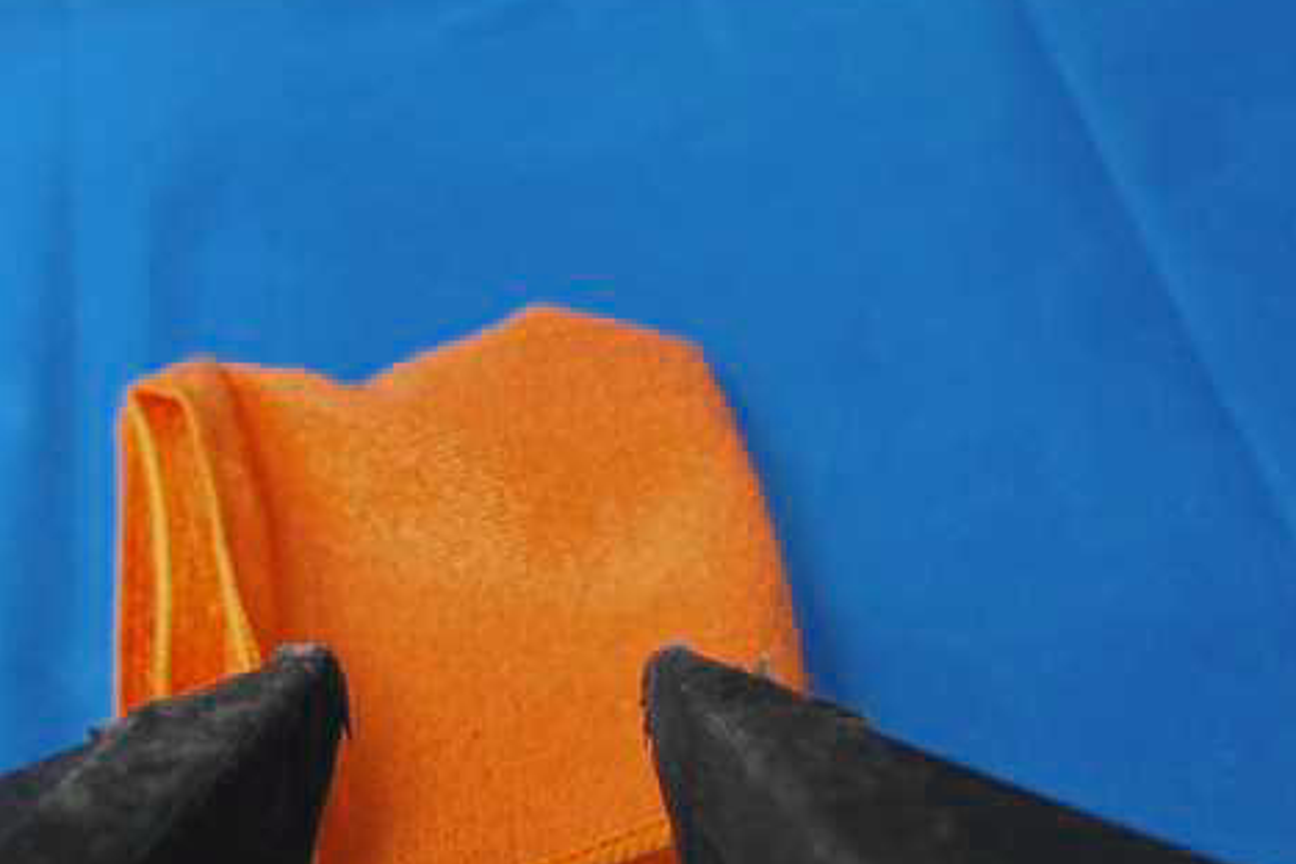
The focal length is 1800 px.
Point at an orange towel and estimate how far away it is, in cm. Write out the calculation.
Location: (505, 516)
Endpoints: (121, 664), (783, 579)
Apparent size = √((783 − 121)² + (664 − 579)²) = 667 px
Real size ≈ 14.0 cm
Distance from the camera = focal length × real size ÷ apparent size = 1800 × 14.0 ÷ 667 = 37.8 cm
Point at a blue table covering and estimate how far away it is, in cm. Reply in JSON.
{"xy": [1020, 211], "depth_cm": 46.9}
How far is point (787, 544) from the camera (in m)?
0.41
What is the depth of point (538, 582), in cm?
38.4
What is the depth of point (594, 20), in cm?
52.7
